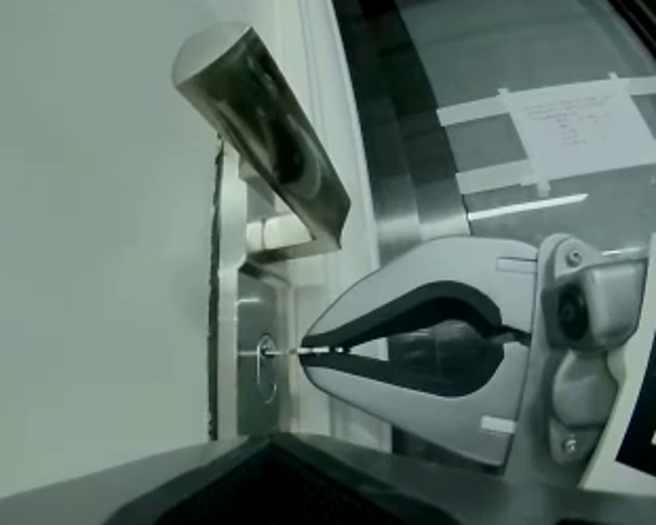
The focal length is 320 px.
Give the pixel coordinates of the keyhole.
(x=264, y=353)
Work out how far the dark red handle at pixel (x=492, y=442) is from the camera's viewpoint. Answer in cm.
can't see any dark red handle
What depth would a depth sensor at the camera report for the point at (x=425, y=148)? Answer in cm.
68.8
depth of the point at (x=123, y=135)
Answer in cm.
10.7
